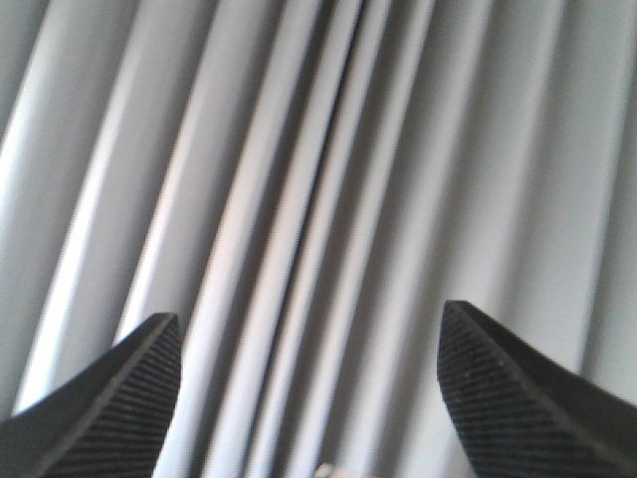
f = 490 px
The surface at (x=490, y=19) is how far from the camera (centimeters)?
Approximately 87.6 cm.
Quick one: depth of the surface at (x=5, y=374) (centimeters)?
Roughly 80.1 cm from the viewpoint.
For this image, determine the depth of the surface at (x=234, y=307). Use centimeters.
82.6 cm.
